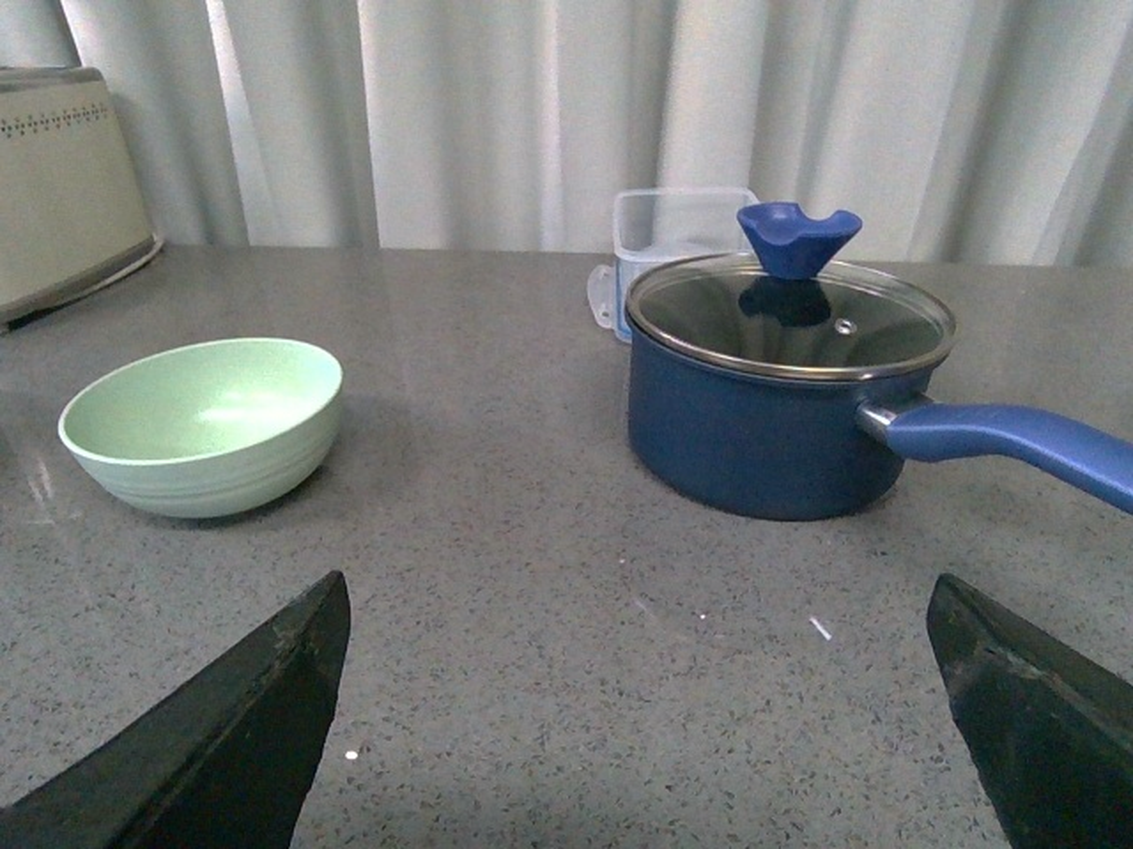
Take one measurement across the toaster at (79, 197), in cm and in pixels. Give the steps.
Actual span ≈ 21.1 cm
Opposite edges: (79, 68), (79, 296)
Span in pixels = 296 - 68 = 228 px
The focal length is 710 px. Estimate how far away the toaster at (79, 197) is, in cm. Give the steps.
Distance = focal length × actual span / span in pixels = 710 × 21.1 / 228 = 65.7 cm
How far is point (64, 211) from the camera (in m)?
0.632
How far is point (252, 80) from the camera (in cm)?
69.5
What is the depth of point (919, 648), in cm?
29.3
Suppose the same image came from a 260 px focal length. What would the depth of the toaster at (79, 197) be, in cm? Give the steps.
Distance = focal length × actual span / span in pixels = 260 × 21.1 / 228 = 24.1 cm
